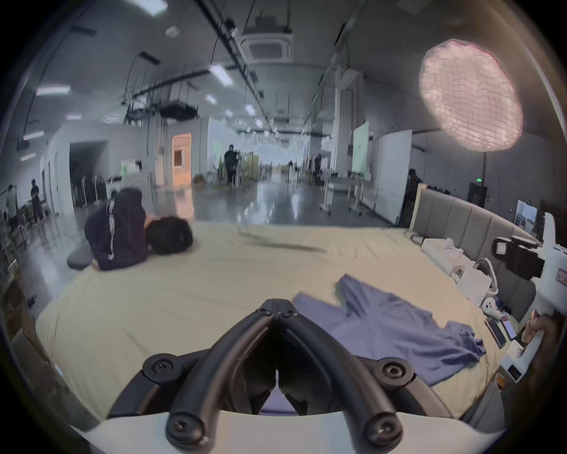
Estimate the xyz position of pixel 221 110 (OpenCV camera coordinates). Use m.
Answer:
(-2.688, -5.096, 5.815)

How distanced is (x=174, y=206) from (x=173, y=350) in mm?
3937

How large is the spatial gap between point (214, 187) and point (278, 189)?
233.3 centimetres

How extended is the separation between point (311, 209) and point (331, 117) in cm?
515.0

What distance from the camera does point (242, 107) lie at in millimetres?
5897

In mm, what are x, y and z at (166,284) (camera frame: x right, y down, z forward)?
(-393, 192, 456)

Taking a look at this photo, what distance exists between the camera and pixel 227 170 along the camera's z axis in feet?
18.920

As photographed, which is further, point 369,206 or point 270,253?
point 369,206

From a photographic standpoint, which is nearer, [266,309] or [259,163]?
[266,309]

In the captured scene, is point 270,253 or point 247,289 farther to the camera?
point 270,253

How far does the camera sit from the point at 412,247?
0.824 m

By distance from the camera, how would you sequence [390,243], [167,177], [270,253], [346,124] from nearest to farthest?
[270,253], [390,243], [346,124], [167,177]

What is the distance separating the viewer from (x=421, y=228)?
0.993 m

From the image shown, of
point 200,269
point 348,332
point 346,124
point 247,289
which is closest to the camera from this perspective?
point 348,332

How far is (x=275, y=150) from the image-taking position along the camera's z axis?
22.168 ft

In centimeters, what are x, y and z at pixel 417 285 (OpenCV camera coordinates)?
(53.4, 23.3, 50.6)

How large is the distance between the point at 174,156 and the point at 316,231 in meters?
7.597

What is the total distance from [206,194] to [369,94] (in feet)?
23.650

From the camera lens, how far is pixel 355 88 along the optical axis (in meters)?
4.450

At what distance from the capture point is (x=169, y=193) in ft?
15.465

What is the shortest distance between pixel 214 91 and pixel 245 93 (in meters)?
1.281

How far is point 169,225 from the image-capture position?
25.18 inches

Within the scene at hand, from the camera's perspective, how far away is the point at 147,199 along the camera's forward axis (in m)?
1.988
